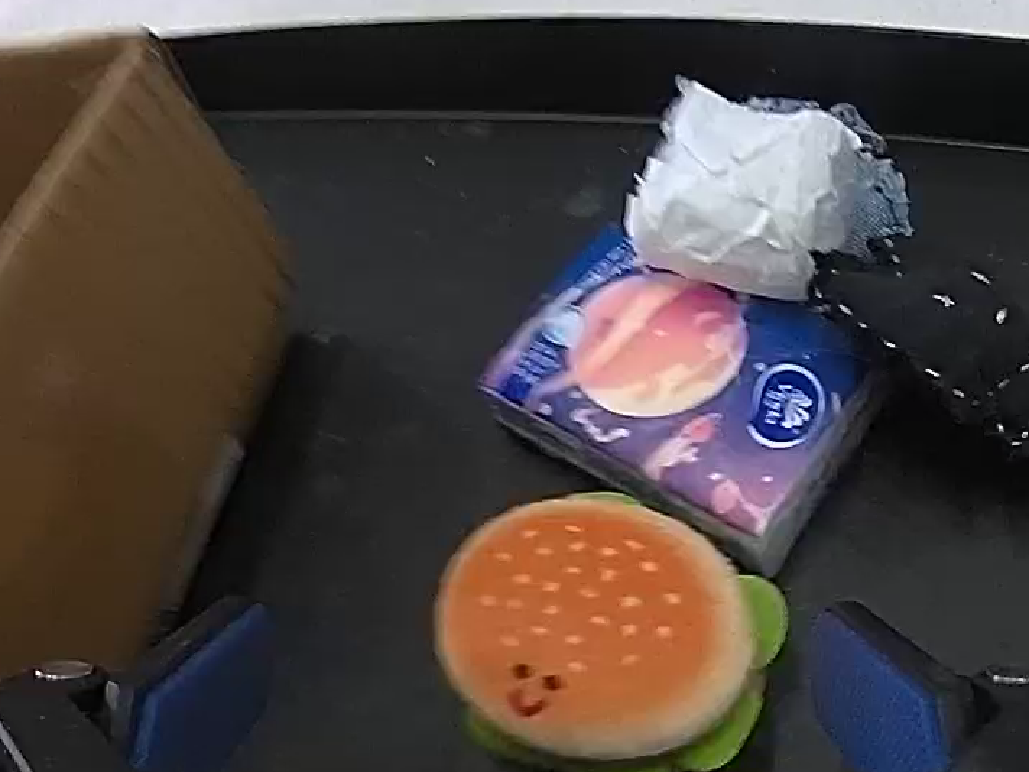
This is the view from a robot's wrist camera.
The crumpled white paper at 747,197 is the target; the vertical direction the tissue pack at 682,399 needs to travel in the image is up.
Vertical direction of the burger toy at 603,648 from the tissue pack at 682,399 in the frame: down
